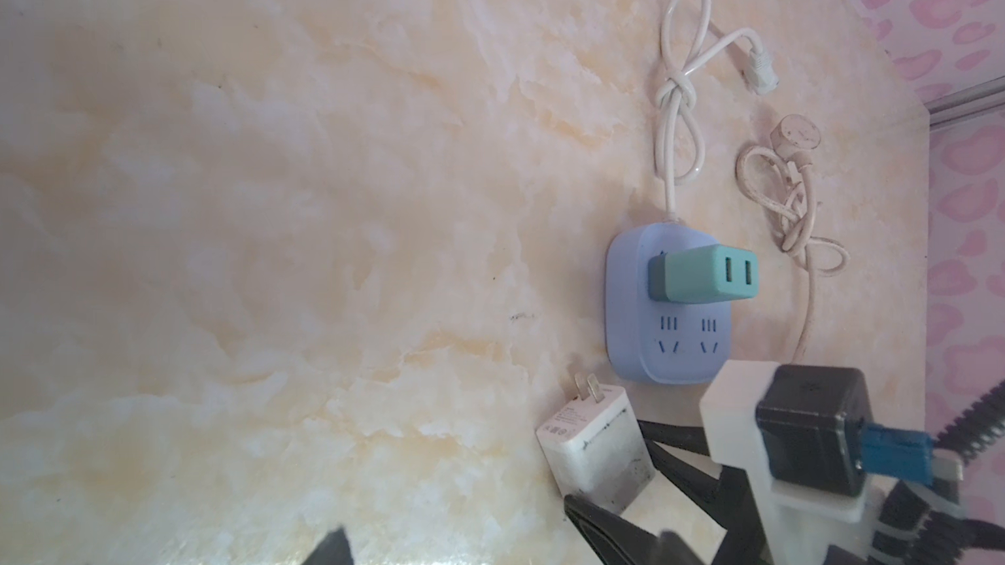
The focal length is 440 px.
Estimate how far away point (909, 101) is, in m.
0.617
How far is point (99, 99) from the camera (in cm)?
16.4
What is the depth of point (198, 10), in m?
0.182
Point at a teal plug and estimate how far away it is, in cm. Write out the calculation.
Pixel: (703, 279)
Edge pixels: (699, 246), (706, 303)
Size in pixels = sqrt((706 - 699)**2 + (303 - 246)**2) = 57 px
Real size ~ 3.0 cm
Depth = focal length * real size / size in pixels = 440 * 3.0 / 57 = 23.2 cm
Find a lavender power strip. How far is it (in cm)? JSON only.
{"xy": [670, 315], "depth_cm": 28.0}
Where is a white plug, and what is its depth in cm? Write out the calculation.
Pixel: (595, 452)
Edge pixels: (552, 474), (642, 436)
Size in pixels = sqrt((642 - 552)**2 + (474 - 436)**2) = 98 px
Real size ~ 5.6 cm
Depth = focal length * real size / size in pixels = 440 * 5.6 / 98 = 25.1 cm
